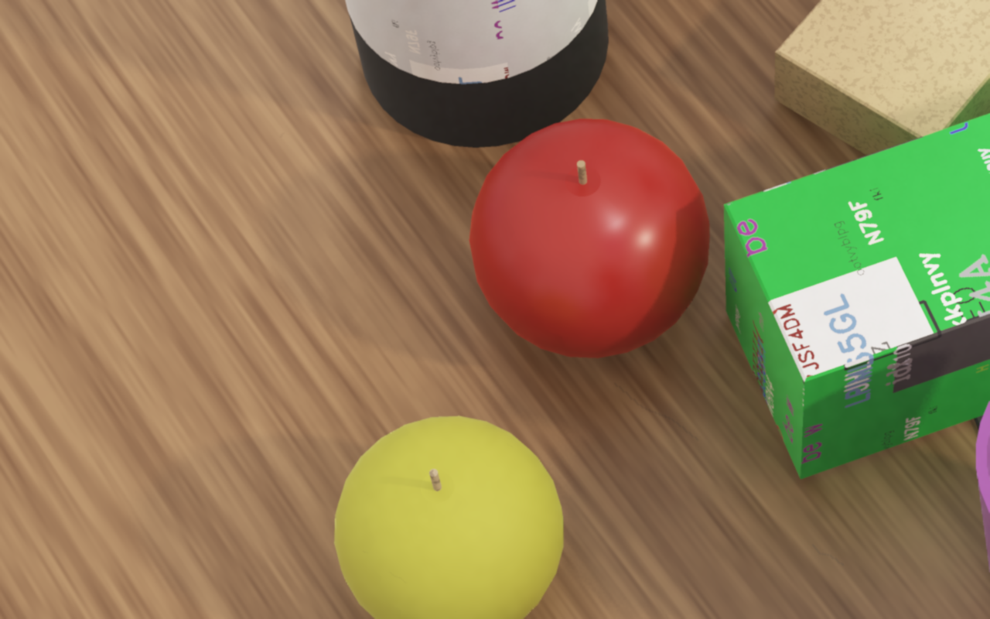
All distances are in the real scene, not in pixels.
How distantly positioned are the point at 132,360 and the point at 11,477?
55 millimetres

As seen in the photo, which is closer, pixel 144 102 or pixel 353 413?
pixel 353 413

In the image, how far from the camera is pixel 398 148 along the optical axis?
860 millimetres

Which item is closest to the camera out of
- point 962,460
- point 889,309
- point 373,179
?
point 889,309

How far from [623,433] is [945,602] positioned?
115 mm

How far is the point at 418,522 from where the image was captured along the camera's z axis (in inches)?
28.52

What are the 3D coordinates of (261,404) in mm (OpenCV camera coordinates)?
(-77, 31, 818)

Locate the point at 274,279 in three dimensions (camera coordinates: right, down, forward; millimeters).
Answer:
(-74, -10, 840)

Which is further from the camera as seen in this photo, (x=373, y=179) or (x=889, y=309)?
(x=373, y=179)

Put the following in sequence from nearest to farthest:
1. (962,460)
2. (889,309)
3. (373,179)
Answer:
(889,309) → (962,460) → (373,179)

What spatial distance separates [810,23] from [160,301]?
237 mm

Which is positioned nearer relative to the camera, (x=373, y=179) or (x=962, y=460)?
(x=962, y=460)

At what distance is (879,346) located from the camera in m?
0.728

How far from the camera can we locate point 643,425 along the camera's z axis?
2.631 feet

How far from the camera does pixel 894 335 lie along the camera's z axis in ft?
2.392

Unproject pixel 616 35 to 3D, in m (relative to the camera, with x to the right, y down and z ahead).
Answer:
(0.043, -0.096, 0.874)

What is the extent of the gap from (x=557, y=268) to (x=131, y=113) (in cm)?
19.6

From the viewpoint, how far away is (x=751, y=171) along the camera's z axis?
843 millimetres

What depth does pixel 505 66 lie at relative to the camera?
81.6cm

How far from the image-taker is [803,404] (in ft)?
2.424

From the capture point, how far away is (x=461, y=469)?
0.731 metres

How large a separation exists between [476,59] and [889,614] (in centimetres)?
22.1

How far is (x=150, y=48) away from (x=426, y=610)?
0.866 ft
